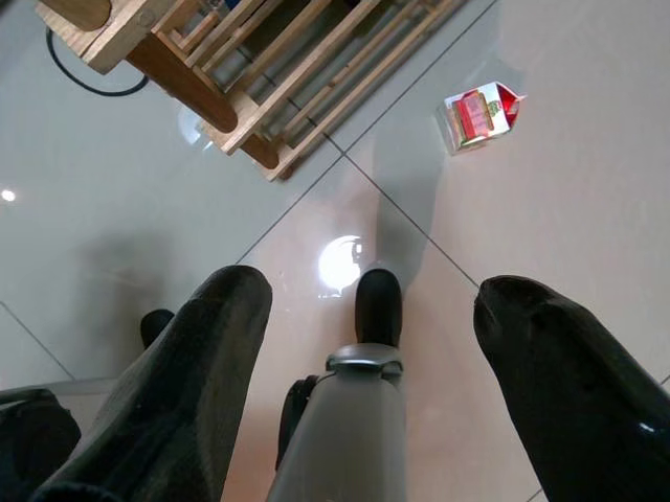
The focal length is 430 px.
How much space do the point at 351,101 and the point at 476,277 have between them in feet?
1.054

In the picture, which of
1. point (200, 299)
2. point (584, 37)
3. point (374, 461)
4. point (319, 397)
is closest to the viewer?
point (200, 299)

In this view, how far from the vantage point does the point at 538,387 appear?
75 millimetres

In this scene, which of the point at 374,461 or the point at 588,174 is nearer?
the point at 374,461

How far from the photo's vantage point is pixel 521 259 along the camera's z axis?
61.3 centimetres

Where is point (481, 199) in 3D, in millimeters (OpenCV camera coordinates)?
(216, -75, 619)

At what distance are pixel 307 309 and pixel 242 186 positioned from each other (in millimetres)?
220

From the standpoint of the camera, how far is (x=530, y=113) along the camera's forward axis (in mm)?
605

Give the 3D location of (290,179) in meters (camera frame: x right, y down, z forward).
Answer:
(-0.071, -0.111, 0.658)

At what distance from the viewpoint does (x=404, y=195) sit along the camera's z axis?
63.4cm

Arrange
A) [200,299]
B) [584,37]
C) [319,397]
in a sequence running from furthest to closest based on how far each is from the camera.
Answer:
1. [584,37]
2. [319,397]
3. [200,299]

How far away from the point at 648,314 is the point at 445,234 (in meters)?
0.309

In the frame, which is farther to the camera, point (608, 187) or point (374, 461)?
point (608, 187)

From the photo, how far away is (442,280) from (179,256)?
0.425 m

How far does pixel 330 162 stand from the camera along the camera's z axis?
0.647 meters

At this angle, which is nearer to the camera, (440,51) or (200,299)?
(200,299)

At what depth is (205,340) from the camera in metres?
0.066

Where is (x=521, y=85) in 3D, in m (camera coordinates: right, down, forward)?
(0.272, -0.241, 0.606)

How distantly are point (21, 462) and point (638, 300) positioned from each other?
0.734 meters

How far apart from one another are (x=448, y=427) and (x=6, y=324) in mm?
758

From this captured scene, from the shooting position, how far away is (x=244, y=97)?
1.250ft

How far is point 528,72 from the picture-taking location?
1.981ft

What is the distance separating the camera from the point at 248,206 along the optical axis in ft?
2.166
